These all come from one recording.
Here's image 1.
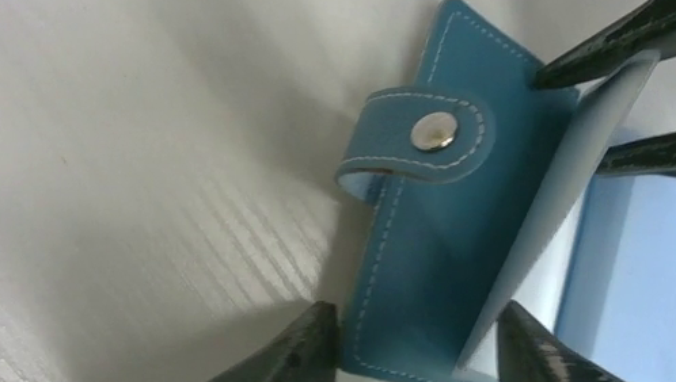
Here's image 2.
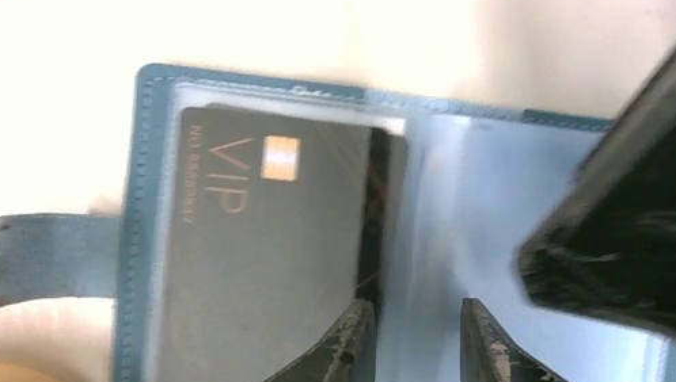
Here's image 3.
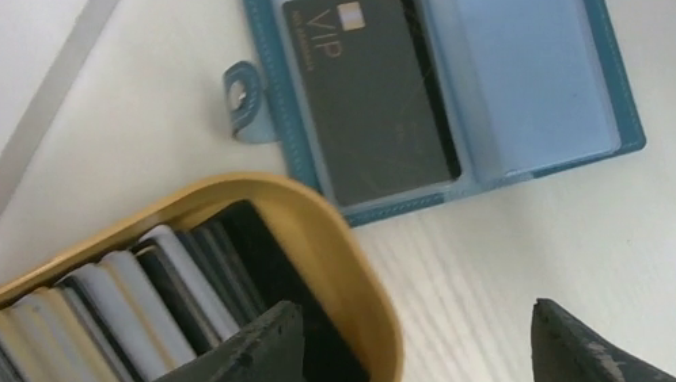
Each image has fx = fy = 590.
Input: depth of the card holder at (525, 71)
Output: 24.9 centimeters
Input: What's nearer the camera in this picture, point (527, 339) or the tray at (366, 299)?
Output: the tray at (366, 299)
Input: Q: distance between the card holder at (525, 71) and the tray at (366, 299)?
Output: 12.3 centimeters
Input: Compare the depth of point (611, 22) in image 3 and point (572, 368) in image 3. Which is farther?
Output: point (611, 22) in image 3
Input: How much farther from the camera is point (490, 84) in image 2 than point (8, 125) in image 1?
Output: 2.4 centimeters
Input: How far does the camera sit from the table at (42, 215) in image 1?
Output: 13.3 centimeters
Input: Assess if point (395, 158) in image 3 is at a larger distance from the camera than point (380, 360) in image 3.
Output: yes
